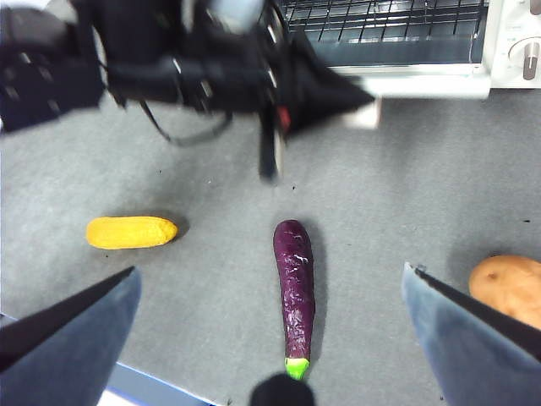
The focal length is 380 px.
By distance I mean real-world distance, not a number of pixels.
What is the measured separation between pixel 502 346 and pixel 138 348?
460 mm

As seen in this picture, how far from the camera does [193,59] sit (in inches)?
9.82

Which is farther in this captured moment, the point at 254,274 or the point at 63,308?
the point at 254,274

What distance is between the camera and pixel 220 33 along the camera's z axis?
0.252 meters

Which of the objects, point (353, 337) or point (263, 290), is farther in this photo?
point (263, 290)

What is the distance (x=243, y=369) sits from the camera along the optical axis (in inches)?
3.76

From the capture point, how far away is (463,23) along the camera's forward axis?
446mm

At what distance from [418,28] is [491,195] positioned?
0.748 feet

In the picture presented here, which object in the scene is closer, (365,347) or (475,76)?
(365,347)

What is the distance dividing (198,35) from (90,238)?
0.357 meters

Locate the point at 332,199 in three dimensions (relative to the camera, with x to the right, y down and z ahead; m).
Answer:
(0.065, -0.003, 0.447)

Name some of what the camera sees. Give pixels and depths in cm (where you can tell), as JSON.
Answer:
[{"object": "corn cob", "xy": [131, 232], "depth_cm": 48.1}, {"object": "brown potato", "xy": [508, 288], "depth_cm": 30.3}, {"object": "eggplant", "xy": [295, 288]}]

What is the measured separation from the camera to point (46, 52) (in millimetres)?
222

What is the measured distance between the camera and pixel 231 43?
0.253m

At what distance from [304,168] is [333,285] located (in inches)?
5.96

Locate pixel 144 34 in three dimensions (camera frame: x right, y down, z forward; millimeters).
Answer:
(-82, -103, 235)

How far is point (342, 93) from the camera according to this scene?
10.54 inches

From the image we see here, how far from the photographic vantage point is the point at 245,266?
45.0cm
